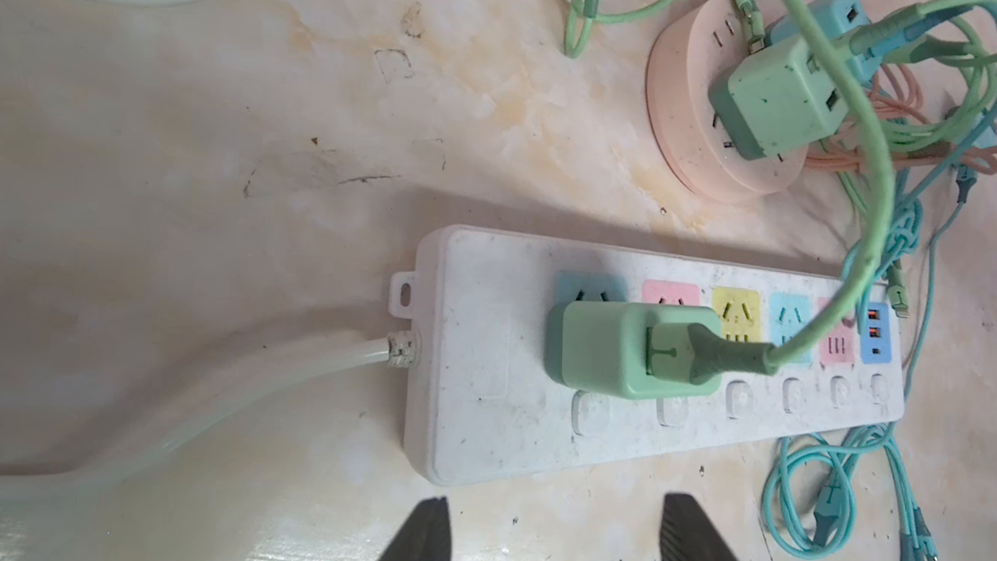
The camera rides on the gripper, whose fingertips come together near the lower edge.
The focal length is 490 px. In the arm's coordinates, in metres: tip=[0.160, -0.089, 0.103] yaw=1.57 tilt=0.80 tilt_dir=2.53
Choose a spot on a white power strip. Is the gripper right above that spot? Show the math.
White power strip: at (498, 422)
Going straight down, the gripper lands at: (436, 455)
Gap right in the image ≈ 0.021 m
Gap up in the image ≈ 0.007 m
Image right, in the arm's axes = (cos(yaw), sin(yaw)) = (cos(1.57), sin(1.57)) = (0.001, 1.000)
Image up, in the arm's axes = (-sin(yaw), cos(yaw)) = (-1.000, 0.001)
Move = gap right × image right + gap up × image up = 0.021 × (0.001, 1.000) + 0.007 × (-1.000, 0.001) = (-0.007, 0.021) m
Goal = tip + move = (0.160, -0.089) + (-0.007, 0.021) = (0.153, -0.068) m
Distance to move = √((-0.007)² + 0.021²) = 0.022 m
Lined up (within 0.02 m)? 0.022 ≥ 0.02, so no
